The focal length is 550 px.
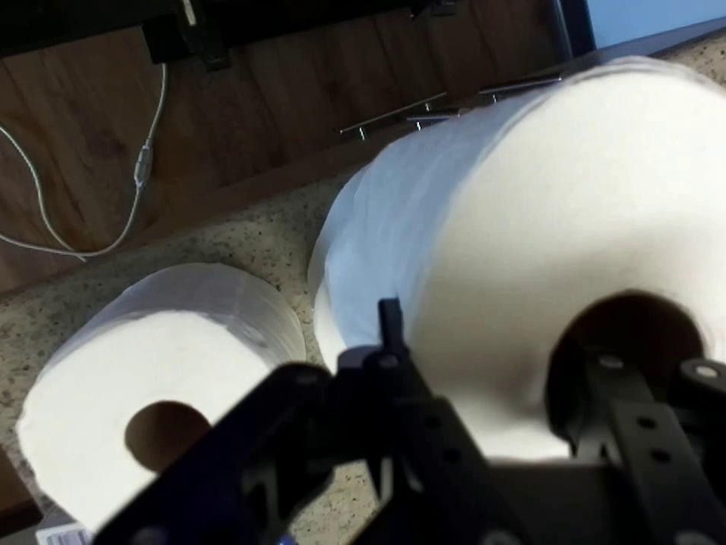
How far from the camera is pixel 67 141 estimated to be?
3.785 feet

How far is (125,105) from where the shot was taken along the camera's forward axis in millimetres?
1148

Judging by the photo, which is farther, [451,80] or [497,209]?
[451,80]

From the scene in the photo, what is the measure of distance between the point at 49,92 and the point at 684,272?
4.185ft

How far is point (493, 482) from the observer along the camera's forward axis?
3.17 inches

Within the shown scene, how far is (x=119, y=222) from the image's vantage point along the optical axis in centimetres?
120.9

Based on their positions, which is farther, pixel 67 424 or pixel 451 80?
pixel 451 80

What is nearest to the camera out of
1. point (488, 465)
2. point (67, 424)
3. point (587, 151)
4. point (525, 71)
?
point (488, 465)

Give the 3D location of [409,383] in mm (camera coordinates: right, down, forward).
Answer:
(10, 23, 116)

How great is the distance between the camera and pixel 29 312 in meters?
0.360

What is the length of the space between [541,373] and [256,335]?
17.5 cm

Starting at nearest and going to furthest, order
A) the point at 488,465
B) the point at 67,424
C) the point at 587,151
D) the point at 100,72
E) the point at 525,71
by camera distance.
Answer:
the point at 488,465 < the point at 587,151 < the point at 67,424 < the point at 100,72 < the point at 525,71

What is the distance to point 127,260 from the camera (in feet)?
1.185

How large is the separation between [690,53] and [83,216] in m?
1.164

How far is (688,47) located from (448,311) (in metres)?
0.348

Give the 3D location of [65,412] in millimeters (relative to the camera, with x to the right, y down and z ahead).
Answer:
(-141, 66, 261)

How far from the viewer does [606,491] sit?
8.9 cm

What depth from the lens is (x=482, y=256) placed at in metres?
0.138

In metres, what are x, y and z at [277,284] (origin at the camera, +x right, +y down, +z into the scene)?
(-0.059, 0.008, 0.378)

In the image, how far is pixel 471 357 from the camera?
14.5 cm

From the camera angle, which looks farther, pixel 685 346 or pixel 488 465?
pixel 685 346

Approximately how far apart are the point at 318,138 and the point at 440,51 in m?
0.319

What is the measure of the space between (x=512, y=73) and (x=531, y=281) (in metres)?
1.209
